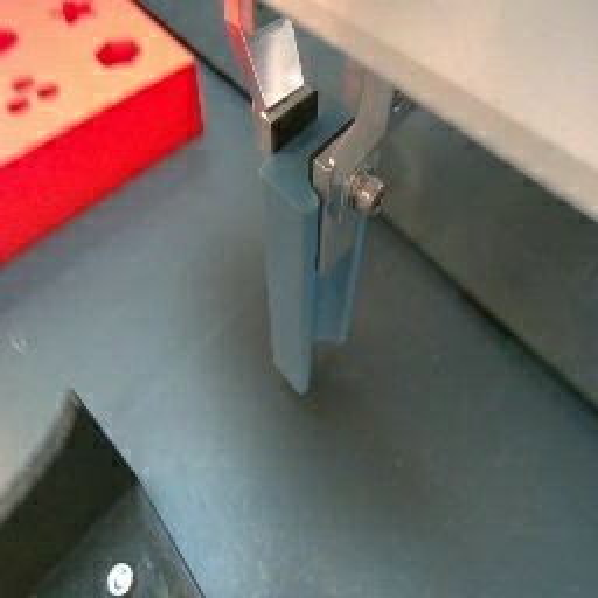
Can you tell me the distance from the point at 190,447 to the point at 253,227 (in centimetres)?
12.7

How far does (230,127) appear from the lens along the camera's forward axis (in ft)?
1.065

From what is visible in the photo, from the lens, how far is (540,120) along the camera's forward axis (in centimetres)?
6.1

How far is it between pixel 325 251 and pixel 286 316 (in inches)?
1.47

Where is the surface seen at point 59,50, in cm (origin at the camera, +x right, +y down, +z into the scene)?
(-17.8, -14.3, 27.7)

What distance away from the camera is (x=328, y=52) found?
29.2cm

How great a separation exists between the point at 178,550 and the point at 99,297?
0.132 m

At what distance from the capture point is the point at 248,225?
0.893 feet

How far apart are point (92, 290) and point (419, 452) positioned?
0.711 feet

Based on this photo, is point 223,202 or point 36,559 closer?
point 36,559

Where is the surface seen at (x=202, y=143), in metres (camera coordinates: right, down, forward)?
(-0.077, -0.100, 0.313)

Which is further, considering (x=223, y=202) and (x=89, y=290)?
(x=223, y=202)

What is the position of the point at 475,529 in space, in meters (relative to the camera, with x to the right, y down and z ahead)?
(0.093, 0.088, 0.184)

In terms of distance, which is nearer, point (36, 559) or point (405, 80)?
point (405, 80)

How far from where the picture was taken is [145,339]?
0.225 meters

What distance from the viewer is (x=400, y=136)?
264 millimetres

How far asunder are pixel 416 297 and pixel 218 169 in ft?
0.568

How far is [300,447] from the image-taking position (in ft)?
0.654

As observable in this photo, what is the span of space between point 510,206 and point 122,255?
25.8 centimetres

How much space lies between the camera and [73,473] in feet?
0.462

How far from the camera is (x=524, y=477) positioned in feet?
0.645

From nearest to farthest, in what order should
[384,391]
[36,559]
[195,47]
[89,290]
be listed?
[36,559] → [384,391] → [89,290] → [195,47]

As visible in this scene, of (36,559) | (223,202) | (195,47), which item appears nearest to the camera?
(36,559)
